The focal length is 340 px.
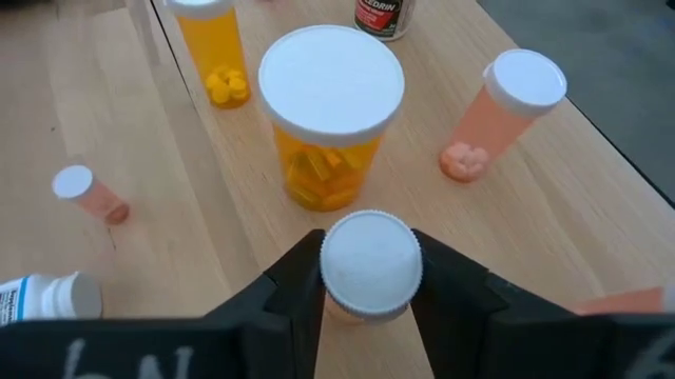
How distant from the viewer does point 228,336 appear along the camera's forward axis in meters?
0.035

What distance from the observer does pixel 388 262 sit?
0.089 meters

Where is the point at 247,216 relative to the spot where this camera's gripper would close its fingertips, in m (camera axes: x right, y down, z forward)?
(-0.049, -0.007, 0.043)

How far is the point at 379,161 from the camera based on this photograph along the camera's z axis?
16.9cm

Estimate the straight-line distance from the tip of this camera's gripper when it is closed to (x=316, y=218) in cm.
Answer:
4.9

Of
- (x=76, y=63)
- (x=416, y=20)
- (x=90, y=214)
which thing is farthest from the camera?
(x=76, y=63)

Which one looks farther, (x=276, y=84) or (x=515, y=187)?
(x=515, y=187)

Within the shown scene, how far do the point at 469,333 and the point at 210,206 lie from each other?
0.276m

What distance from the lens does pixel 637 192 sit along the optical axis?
0.170 meters

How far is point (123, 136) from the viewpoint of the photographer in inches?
13.00

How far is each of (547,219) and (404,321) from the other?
86 millimetres

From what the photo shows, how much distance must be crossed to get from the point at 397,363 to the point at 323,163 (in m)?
0.082

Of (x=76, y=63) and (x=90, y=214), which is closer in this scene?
(x=90, y=214)

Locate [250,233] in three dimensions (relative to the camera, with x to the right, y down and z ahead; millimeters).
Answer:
(-37, 19, 149)

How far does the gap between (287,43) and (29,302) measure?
0.252 metres

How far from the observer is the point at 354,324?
13.7 centimetres

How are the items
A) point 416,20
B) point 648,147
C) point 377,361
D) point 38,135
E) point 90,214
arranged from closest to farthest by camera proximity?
point 377,361, point 416,20, point 90,214, point 38,135, point 648,147

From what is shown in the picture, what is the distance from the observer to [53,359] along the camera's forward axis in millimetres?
36

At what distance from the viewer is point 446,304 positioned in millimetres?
77

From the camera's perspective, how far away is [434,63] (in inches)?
7.88

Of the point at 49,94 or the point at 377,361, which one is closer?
the point at 377,361

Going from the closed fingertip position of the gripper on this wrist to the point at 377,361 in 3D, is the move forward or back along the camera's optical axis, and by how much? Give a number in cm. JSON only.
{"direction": "forward", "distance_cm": 2.2}

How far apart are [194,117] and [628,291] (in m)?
0.354

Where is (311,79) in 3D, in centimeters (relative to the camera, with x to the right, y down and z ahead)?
(-0.7, -3.3, 10.3)

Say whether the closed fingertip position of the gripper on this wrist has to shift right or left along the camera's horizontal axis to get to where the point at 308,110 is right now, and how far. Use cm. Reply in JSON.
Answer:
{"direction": "left", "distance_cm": 1.8}

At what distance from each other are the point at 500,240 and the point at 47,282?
0.956 ft

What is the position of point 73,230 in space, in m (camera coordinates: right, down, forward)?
(-0.220, 0.034, 0.288)
